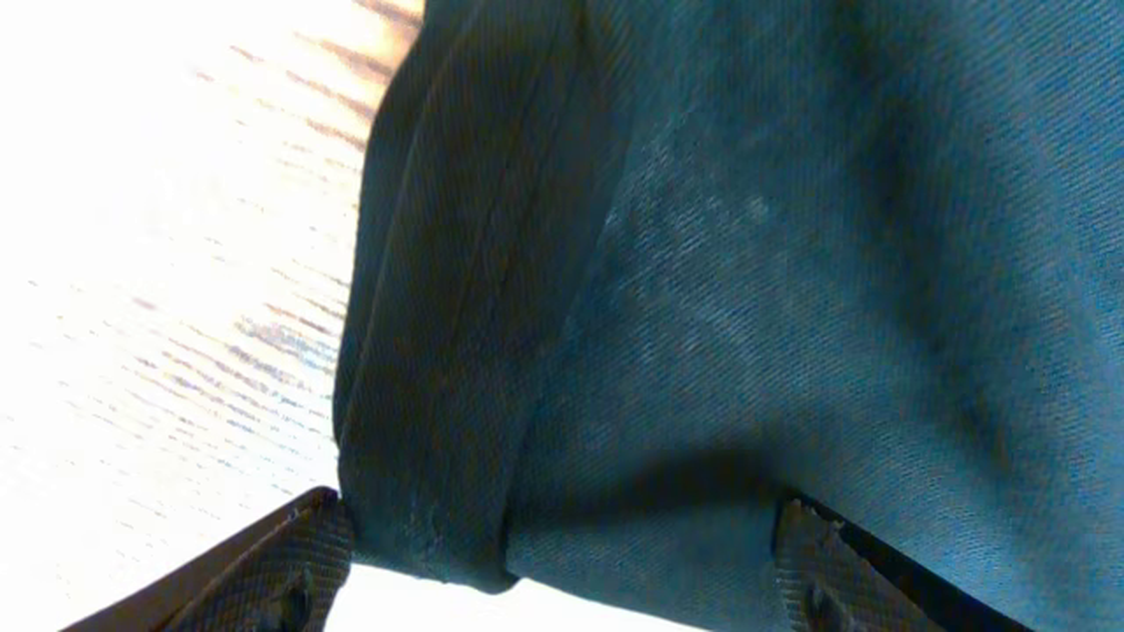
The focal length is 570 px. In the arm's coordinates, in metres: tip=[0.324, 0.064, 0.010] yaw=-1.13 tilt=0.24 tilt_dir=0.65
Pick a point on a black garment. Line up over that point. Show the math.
Black garment: pixel (740, 281)
Spot straight below the gripper: (559, 507)
Gap right in the image ≈ 0.029 m
Gap up in the image ≈ 0.040 m
Image right, in the arm's axes = (cos(yaw), sin(yaw)) = (cos(-1.13), sin(-1.13)) = (0.427, -0.904)
Image up, in the arm's axes = (-sin(yaw), cos(yaw)) = (0.904, 0.427)
Move = gap right × image right + gap up × image up = 0.029 × (0.427, -0.904) + 0.040 × (0.904, 0.427) = (0.049, -0.009) m
Goal = tip + move = (0.324, 0.064) + (0.049, -0.009) = (0.373, 0.055) m
Distance to move = √(0.049² + (-0.009)²) = 0.050 m
Lined up before the move (within 0.02 m)? 0.050 ≥ 0.02, so no
